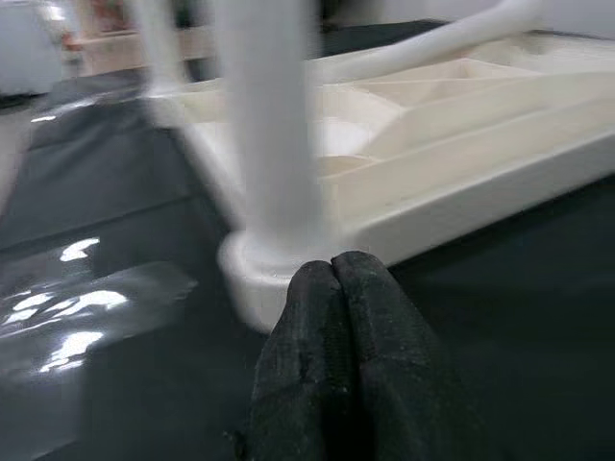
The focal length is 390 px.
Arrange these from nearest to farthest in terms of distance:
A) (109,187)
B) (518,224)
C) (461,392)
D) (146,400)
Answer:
(461,392), (146,400), (518,224), (109,187)

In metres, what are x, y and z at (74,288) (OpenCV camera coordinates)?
(-0.136, 0.030, 0.220)

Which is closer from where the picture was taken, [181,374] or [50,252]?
[181,374]

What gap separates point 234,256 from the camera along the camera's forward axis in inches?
6.38

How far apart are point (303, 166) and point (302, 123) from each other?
15mm

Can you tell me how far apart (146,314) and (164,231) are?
7.4 cm

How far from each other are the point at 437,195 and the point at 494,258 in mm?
49

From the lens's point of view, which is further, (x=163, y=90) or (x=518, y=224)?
(x=163, y=90)

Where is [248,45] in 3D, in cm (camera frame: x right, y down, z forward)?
(-1.9, -5.2, 10.9)

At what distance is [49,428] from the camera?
0.153 metres

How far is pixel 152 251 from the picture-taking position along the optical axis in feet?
0.799

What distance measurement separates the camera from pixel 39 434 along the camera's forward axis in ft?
0.498

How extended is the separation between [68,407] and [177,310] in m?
0.060

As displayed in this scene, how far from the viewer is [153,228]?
0.265 metres

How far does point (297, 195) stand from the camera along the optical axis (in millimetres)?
138

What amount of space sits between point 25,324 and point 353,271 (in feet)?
0.648

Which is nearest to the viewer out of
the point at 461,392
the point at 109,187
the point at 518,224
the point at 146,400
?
the point at 461,392

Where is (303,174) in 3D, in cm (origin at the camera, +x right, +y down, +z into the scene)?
(-0.4, -2.0, 13.5)

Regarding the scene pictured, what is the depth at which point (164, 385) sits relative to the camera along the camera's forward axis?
16.6 cm

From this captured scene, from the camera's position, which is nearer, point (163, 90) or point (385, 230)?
point (385, 230)

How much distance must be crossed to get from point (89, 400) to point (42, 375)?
31 millimetres

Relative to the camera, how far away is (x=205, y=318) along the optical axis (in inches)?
7.68

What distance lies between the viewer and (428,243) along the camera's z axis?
20.3 centimetres
